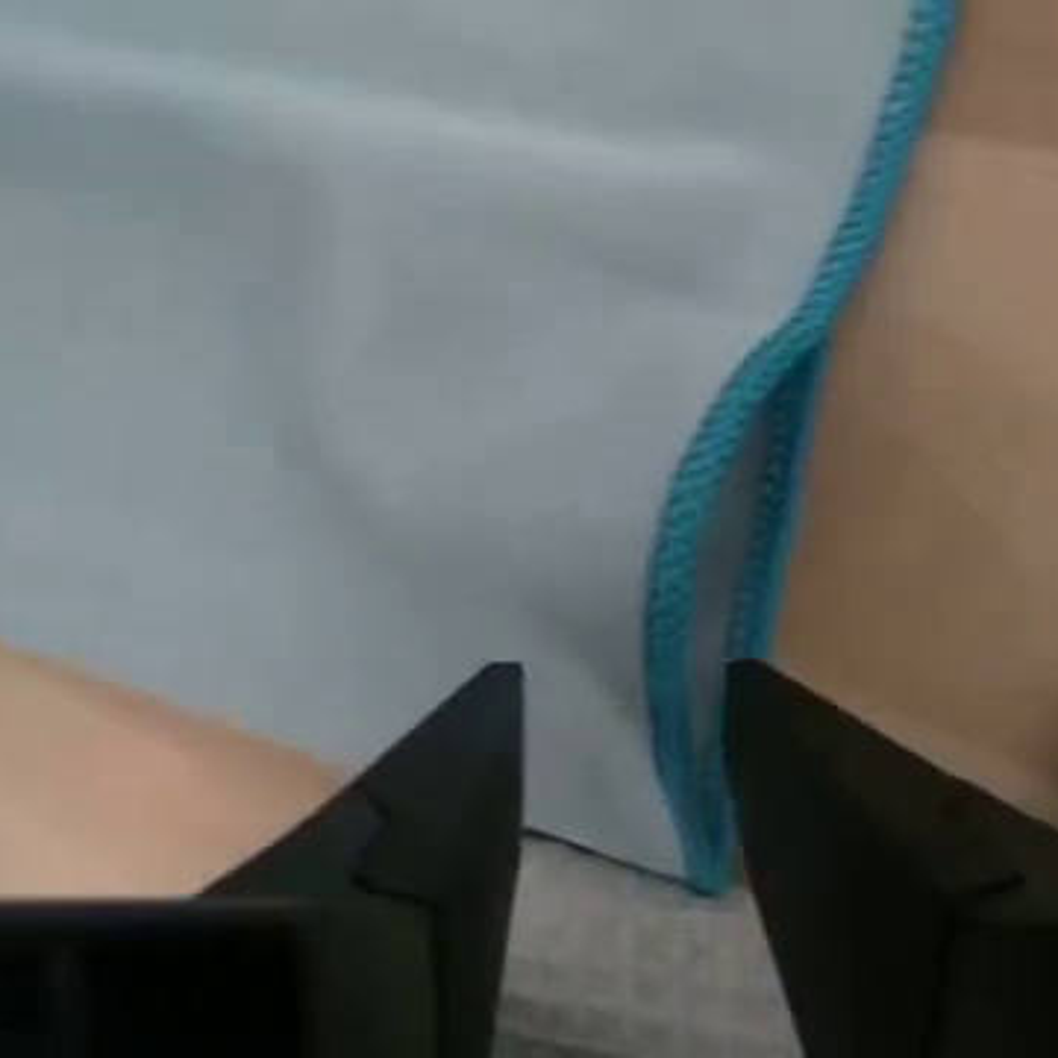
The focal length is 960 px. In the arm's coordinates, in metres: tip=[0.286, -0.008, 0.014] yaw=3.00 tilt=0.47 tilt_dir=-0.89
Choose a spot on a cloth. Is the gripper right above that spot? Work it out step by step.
Cloth: at (192, 324)
Spot straight below the gripper: (677, 666)
Gap right in the image ≈ -0.087 m
Gap up in the image ≈ 0.052 m
Image right, in the arm's axes = (cos(yaw), sin(yaw)) = (cos(3.00), sin(3.00)) = (-0.990, 0.141)
Image up, in the arm's axes = (-sin(yaw), cos(yaw)) = (-0.141, -0.990)
Move = gap right * image right + gap up * image up = -0.087 * (-0.990, 0.141) + 0.052 * (-0.141, -0.990) = (0.079, -0.064) m
Target = tip + move = (0.286, -0.008) + (0.079, -0.064) = (0.365, -0.072) m
Length of the move = sqrt(0.079^2 + (-0.064)^2) = 0.102 m
Lined up (within 0.02 m)? 0.102 >= 0.02, so no
